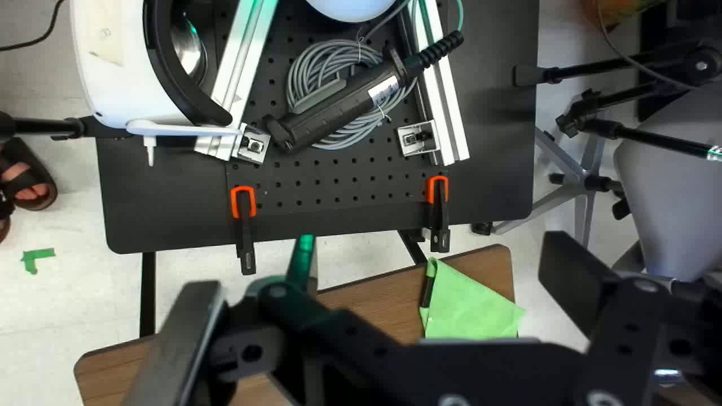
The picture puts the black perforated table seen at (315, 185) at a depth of 54.7 cm.
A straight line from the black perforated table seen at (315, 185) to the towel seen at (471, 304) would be 31.2 cm long.
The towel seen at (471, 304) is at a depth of 64.8 cm.
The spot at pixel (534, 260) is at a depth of 154.8 cm.
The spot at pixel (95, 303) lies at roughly 116.7 cm from the camera.
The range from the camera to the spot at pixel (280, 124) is 48.3 cm.
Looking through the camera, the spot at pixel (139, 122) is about 37.0 cm away.
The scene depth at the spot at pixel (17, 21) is 97.7 cm.
